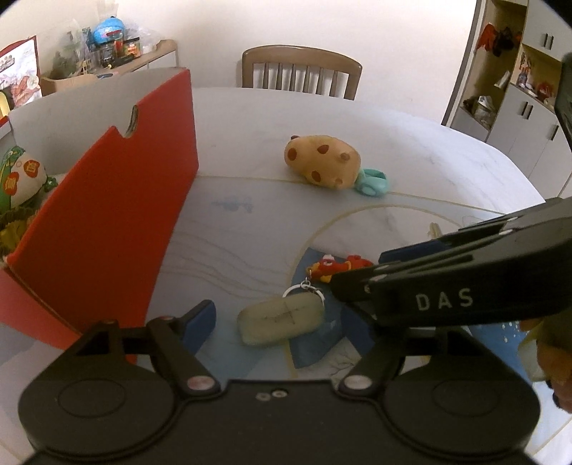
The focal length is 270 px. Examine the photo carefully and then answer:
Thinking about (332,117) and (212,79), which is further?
(212,79)

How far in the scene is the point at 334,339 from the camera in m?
0.157

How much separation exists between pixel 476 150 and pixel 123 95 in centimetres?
58.9

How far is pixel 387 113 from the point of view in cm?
43.8

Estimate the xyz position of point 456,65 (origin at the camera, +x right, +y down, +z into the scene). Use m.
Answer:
(0.825, -0.838, 0.832)

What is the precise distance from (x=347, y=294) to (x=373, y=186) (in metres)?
0.140

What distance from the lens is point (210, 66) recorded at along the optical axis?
3.022ft

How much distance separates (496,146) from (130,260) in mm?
2759

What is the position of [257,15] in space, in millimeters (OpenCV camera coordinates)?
(-89, -894, 759)

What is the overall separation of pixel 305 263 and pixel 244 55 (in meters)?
0.923

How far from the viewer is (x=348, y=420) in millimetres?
47

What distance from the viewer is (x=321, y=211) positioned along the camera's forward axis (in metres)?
0.235

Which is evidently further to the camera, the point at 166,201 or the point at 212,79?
the point at 212,79

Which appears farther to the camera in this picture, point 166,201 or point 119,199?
point 166,201

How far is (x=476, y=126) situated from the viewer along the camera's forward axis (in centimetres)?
196.0

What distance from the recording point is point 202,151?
0.944 feet

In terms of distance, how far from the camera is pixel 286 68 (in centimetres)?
87.4

